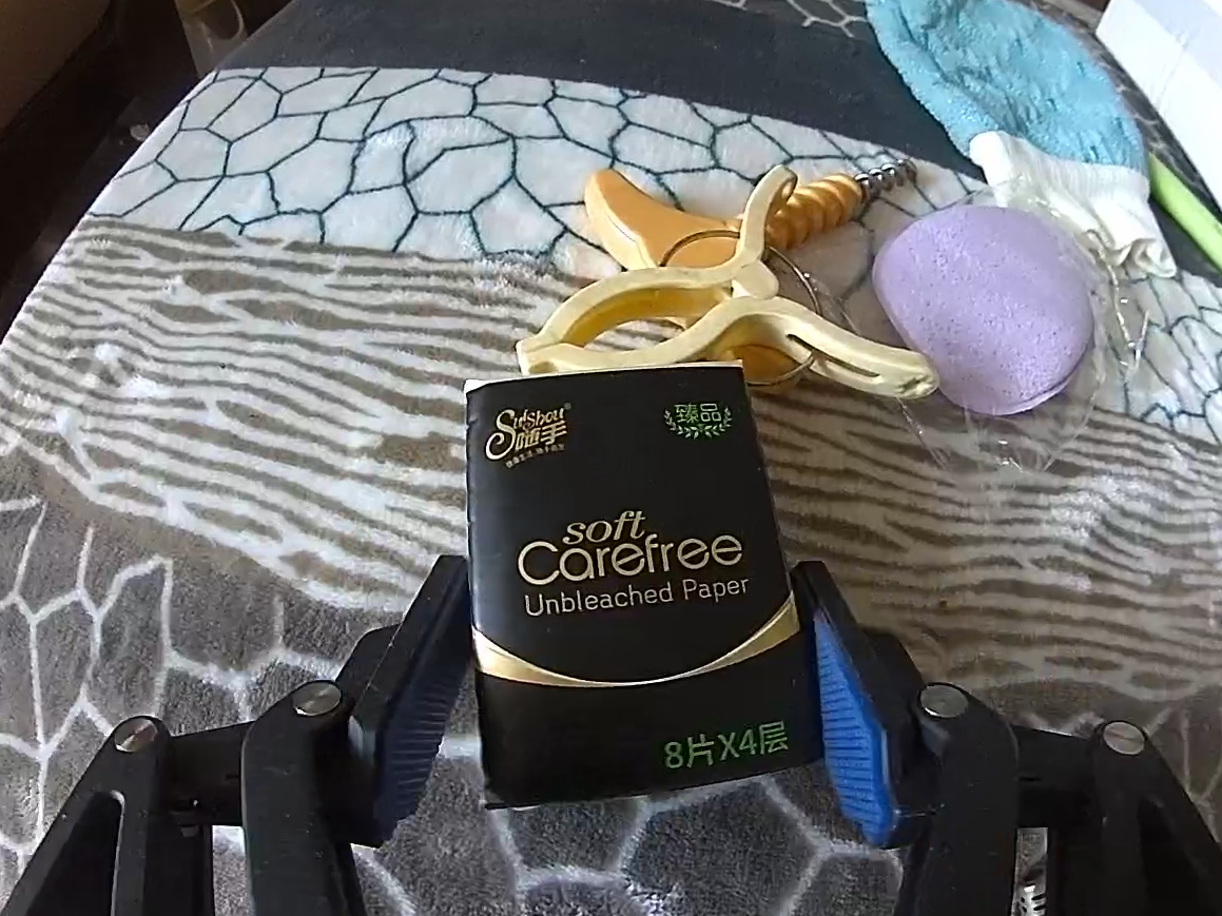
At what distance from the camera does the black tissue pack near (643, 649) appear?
9 centimeters.
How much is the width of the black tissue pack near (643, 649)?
5 centimeters.
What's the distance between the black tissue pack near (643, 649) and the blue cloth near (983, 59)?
30 centimeters.
